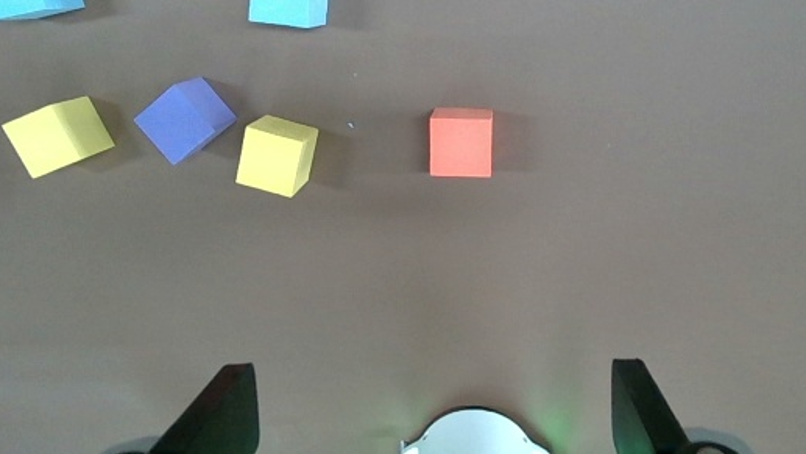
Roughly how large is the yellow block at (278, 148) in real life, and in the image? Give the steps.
Physical size: about 7.5 cm
Edge pixels: (268, 190), (285, 120)
Size in pixels = sqrt((285 - 268)^2 + (190 - 120)^2) = 72 px
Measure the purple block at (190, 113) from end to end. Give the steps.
Physical size: about 8.0 cm
Edge pixels: (155, 144), (216, 92)
Size in pixels = sqrt((216 - 155)^2 + (144 - 92)^2) = 80 px
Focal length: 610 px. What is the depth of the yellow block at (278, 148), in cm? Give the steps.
Distance from the camera = focal length * physical size / size in pixels = 610 * 7.5 / 72 = 63.5 cm
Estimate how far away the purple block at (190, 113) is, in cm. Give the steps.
Distance from the camera = focal length * physical size / size in pixels = 610 * 8.0 / 80 = 61.0 cm
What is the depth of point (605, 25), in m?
0.623
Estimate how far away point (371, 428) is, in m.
0.763
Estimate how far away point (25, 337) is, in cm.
74.8
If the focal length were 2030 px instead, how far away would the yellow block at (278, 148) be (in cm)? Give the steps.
Distance from the camera = focal length * physical size / size in pixels = 2030 * 7.5 / 72 = 211.5 cm
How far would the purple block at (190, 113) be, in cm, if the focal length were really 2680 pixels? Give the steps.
Distance from the camera = focal length * physical size / size in pixels = 2680 * 8.0 / 80 = 268.0 cm
